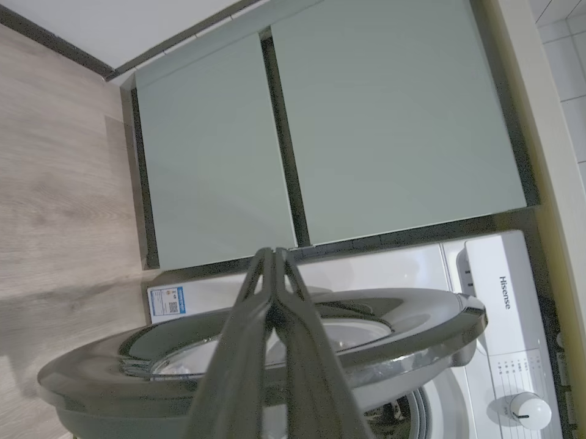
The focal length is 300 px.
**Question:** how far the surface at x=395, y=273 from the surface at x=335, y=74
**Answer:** 39 cm

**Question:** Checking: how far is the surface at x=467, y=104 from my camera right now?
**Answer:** 51 cm

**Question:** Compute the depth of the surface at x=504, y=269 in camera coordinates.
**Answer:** 50 cm

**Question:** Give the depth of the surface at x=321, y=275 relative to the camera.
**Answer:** 58 cm

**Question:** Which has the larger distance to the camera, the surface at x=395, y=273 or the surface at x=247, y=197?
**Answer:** the surface at x=247, y=197

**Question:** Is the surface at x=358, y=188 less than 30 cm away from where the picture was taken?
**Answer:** no

